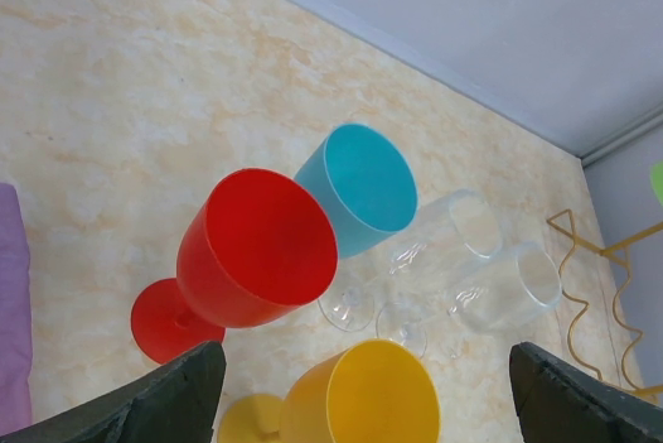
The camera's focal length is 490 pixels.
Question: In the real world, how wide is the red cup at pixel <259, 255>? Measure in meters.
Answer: 0.072

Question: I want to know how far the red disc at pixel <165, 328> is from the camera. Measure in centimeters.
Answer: 38.1

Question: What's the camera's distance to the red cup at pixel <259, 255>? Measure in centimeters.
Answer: 32.9

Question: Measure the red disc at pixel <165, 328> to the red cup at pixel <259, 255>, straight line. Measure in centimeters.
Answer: 11.2

